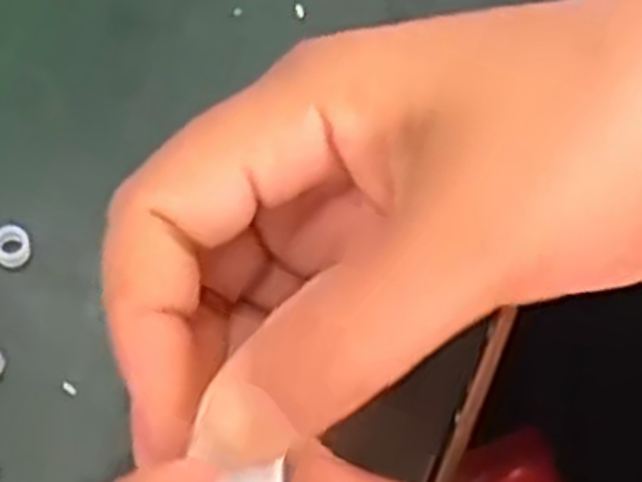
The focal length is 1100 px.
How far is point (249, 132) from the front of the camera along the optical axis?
203 mm

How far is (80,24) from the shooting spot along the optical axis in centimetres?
29.2

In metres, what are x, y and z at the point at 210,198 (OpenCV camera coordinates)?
(-0.021, -0.008, 0.205)

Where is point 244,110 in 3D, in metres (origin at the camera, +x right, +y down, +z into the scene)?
(-0.014, -0.024, 0.203)

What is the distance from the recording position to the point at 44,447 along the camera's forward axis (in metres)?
0.25

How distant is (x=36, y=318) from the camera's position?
25.6cm

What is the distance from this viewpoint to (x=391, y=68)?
203mm

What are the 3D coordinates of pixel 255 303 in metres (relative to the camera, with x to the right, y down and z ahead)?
(-0.014, 0.014, 0.242)

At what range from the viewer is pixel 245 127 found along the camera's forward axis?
0.665ft

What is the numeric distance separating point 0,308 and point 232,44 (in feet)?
0.30

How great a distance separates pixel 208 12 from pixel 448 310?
0.451ft

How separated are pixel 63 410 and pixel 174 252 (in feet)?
0.22

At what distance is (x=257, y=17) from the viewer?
0.962ft

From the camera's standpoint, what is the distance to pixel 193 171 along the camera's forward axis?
204 millimetres

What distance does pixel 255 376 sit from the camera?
0.19m
